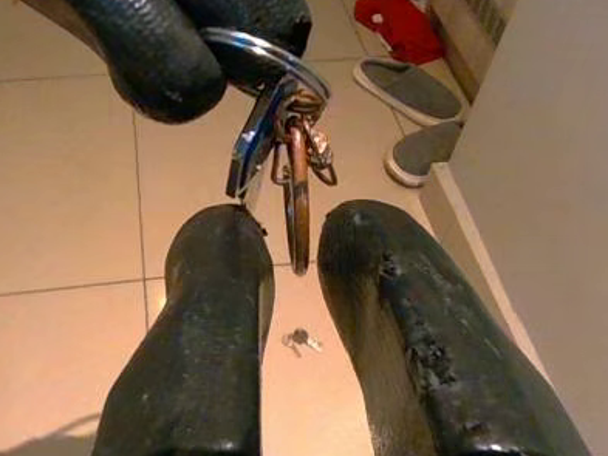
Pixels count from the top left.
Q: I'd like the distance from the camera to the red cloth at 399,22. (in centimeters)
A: 125.3 centimeters, roughly.
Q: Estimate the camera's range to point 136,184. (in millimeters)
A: About 1057 millimeters from the camera.
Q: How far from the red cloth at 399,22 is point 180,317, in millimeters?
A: Around 1277 millimeters.
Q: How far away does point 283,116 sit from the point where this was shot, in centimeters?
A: It's 9.2 centimeters away.
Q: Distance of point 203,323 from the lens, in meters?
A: The camera is 0.066 meters from point 203,323.
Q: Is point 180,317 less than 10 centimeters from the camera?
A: yes
